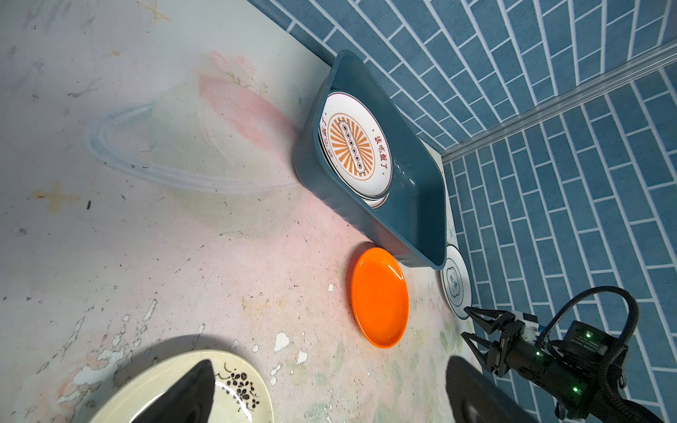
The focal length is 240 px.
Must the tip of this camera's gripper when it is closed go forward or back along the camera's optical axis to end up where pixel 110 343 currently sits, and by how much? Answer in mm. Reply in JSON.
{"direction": "forward", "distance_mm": 90}

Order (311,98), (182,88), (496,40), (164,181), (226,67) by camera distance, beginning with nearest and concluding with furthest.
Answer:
(164,181), (182,88), (226,67), (311,98), (496,40)

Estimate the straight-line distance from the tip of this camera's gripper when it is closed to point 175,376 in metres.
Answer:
0.174

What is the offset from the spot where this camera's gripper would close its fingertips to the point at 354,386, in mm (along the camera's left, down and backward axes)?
(-37, 155, -243)

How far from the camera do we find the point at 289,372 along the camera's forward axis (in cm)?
27.6

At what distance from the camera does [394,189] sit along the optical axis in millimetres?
523

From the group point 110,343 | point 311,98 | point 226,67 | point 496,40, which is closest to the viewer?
point 110,343

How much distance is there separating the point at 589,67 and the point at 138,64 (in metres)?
0.875

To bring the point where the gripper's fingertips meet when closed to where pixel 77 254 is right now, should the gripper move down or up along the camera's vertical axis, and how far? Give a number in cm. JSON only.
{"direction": "up", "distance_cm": 3.5}

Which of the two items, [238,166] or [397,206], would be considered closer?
[238,166]

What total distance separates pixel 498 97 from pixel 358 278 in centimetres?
61.0

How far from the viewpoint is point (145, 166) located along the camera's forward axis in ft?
0.739

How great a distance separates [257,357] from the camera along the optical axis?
0.256m

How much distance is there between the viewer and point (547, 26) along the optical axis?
453mm

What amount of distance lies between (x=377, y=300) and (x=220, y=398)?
0.257m

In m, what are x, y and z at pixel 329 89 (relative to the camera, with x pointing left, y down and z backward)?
(0.000, -0.180, -0.321)

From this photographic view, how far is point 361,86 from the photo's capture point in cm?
42.5

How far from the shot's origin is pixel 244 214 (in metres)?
0.280

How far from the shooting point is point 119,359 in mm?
186

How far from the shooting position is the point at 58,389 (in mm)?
162

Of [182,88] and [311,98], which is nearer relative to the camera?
[182,88]

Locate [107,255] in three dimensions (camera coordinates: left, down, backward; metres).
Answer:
(0.182, 0.018, -0.194)

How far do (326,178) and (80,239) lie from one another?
23.4 cm

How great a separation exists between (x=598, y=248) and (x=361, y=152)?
2.050 ft

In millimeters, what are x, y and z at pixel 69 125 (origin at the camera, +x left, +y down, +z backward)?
(214, -83, -196)

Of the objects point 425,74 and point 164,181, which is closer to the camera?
point 164,181

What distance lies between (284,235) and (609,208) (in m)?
0.760
